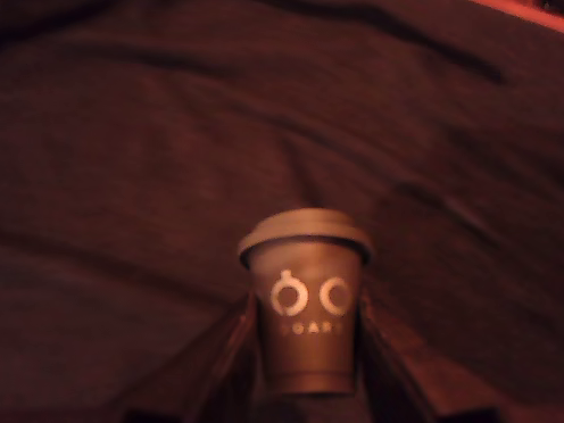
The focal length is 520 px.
How far off is the point at column 364, row 31 from the point at column 390, row 281 in inches? Answer in a sentence.
The distance separating the point at column 390, row 281 and the point at column 364, row 31 is roughly 9 inches.
How distant is the point at column 107, row 216 from the point at column 89, row 60 in inches? Answer in a sentence.
Measured point to point, the point at column 89, row 60 and the point at column 107, row 216 are 6 inches apart.
The point at column 107, row 216 further away than the point at column 336, row 55? (Y/N)
N
The point at column 162, row 92 vs the point at column 390, row 281: is the first one farther from the camera? (Y/N)
Y
the depth at the point at column 296, row 97 in inches? Answer in a sentence.
The point at column 296, row 97 appears at a camera distance of 14 inches.
How far is it from the point at column 162, row 92 over to the point at column 296, row 97 in inches? Answer in a sentence.
The point at column 296, row 97 lies at a distance from the point at column 162, row 92 of about 4 inches.
